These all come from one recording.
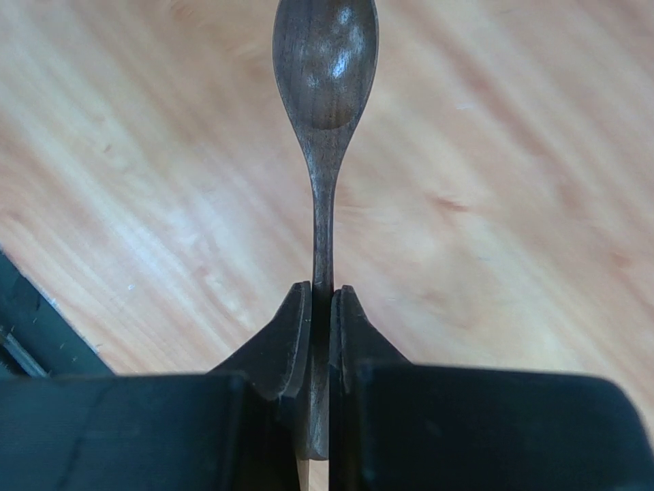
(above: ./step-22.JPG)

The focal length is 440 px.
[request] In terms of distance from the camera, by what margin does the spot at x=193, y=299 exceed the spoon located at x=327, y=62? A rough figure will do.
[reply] 12 cm
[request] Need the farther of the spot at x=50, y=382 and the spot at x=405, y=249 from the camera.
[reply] the spot at x=405, y=249
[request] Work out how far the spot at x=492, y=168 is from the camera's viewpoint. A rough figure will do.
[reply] 26 cm
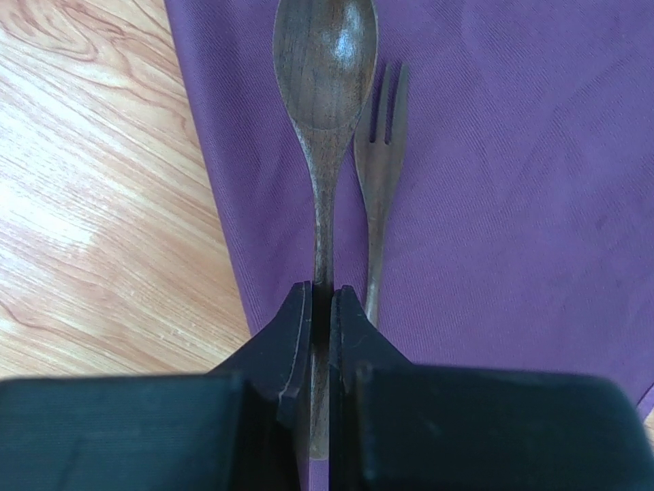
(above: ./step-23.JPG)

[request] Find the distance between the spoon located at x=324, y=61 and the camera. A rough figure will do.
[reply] 13 cm
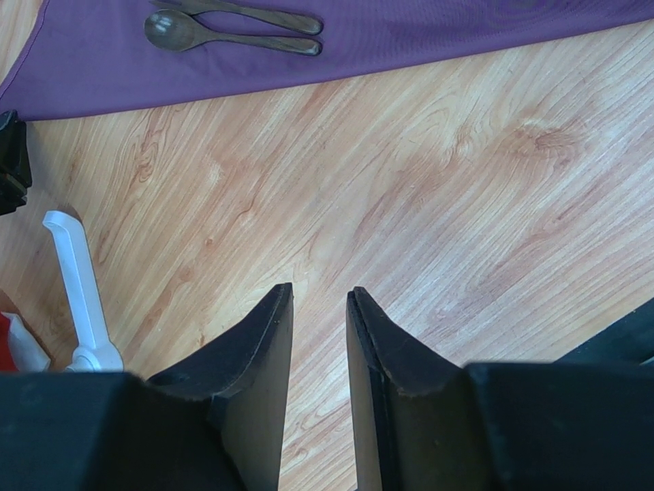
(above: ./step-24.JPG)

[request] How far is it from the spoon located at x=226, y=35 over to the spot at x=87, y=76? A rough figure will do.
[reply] 17 cm
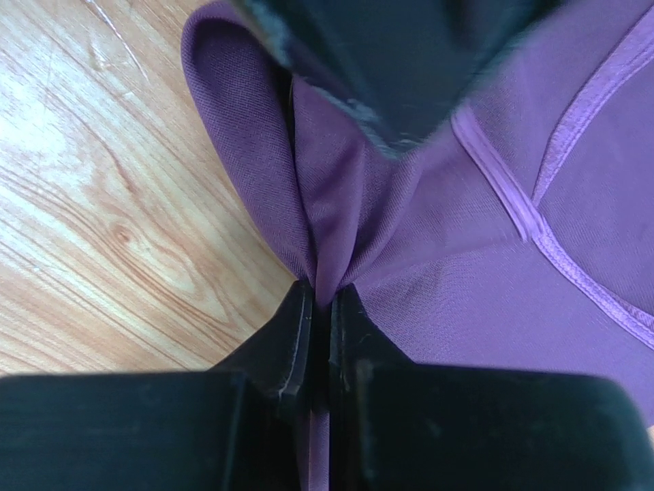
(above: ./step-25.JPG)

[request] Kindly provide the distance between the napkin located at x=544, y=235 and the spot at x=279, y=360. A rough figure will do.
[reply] 15 cm
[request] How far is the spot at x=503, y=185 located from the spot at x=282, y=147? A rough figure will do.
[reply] 9 cm
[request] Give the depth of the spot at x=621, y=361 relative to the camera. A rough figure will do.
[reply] 22 cm
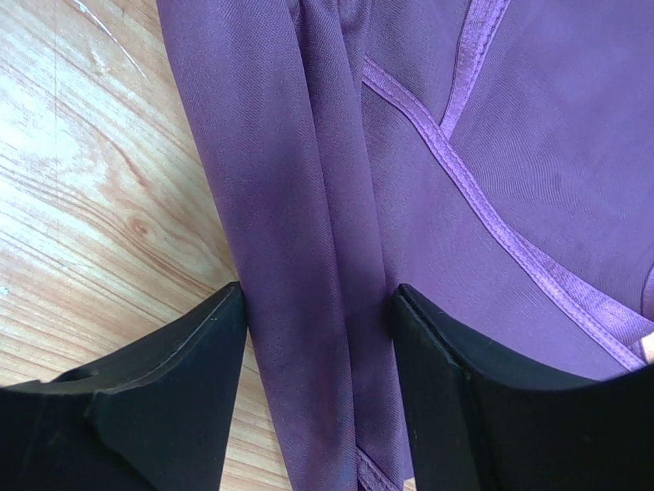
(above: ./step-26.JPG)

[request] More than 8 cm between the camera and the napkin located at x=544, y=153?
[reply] yes
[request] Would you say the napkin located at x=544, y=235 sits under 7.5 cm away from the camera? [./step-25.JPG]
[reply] no
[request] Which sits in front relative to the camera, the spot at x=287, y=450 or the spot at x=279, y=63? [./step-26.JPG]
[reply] the spot at x=279, y=63
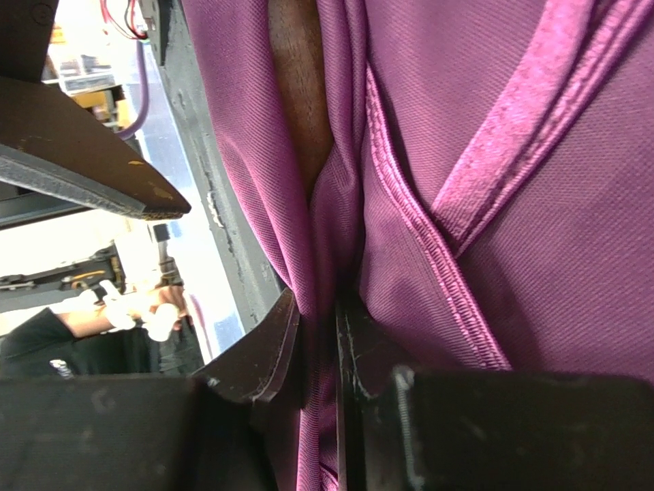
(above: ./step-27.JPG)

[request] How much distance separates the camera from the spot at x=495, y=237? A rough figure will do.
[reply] 9 cm
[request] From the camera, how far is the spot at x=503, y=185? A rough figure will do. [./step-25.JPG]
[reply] 17 cm
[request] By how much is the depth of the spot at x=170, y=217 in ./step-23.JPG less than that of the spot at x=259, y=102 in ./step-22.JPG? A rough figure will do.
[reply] 6 cm
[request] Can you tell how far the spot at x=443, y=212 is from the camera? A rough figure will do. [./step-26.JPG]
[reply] 17 cm
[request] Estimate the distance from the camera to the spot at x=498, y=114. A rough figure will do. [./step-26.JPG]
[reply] 18 cm
